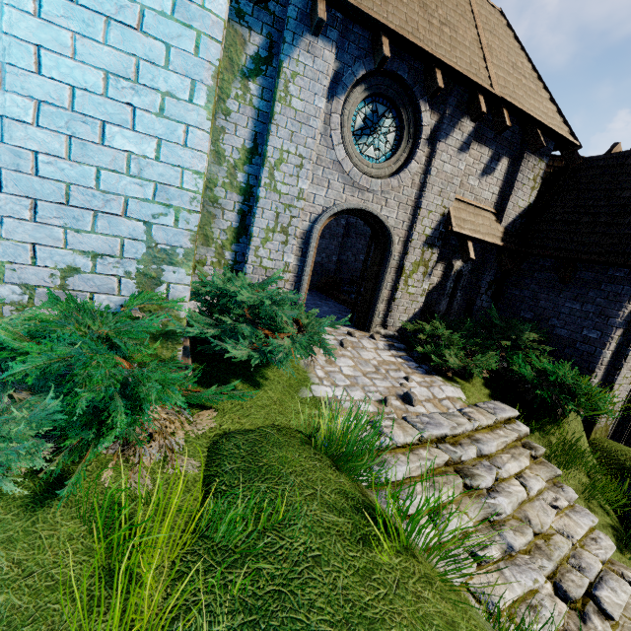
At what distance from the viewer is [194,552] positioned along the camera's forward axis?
6.88 ft

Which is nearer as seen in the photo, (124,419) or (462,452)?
(124,419)

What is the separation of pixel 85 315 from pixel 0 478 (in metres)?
1.20

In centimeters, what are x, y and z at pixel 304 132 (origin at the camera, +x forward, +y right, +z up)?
(602, -22, 349)

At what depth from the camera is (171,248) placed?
3205mm

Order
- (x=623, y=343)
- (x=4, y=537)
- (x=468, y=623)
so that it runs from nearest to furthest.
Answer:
(x=4, y=537) → (x=468, y=623) → (x=623, y=343)

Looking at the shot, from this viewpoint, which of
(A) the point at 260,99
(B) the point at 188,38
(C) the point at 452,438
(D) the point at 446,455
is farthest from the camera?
(A) the point at 260,99

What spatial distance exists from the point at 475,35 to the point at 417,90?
100 inches

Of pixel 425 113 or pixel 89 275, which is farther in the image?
pixel 425 113

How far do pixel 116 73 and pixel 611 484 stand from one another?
10.1 m

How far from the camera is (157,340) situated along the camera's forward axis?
3410 mm

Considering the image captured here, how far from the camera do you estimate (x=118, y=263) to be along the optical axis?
306cm

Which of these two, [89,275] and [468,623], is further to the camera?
[89,275]

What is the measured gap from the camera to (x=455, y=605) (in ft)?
6.78

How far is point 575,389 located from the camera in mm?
6309

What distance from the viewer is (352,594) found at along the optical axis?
1885 millimetres

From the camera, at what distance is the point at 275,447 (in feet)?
9.94

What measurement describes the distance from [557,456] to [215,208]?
807 centimetres

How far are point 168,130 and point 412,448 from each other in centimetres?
477

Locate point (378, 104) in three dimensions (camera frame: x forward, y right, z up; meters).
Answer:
(6.77, 1.34, 4.54)

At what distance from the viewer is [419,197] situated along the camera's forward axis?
297 inches

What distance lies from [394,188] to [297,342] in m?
4.99

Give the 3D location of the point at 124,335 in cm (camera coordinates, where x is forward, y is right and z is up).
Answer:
(261, -158, -17)
